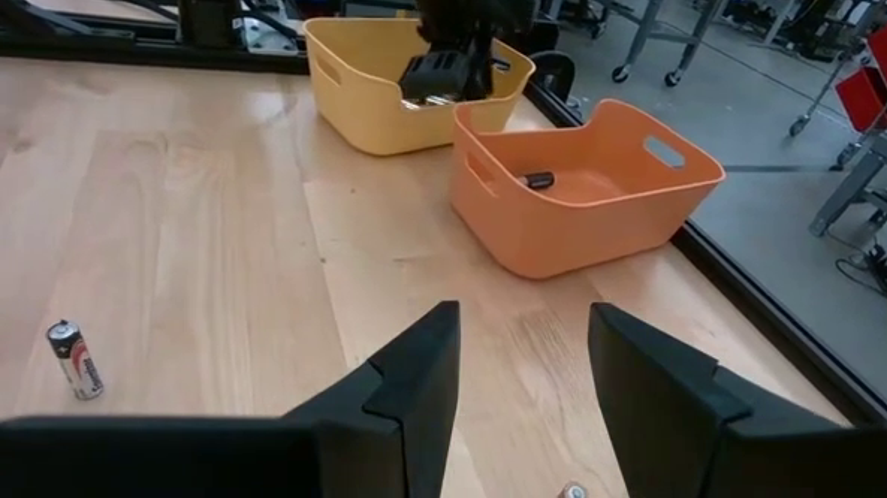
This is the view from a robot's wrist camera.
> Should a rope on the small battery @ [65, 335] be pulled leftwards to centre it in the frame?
no
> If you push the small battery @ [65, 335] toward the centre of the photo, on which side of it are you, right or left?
left
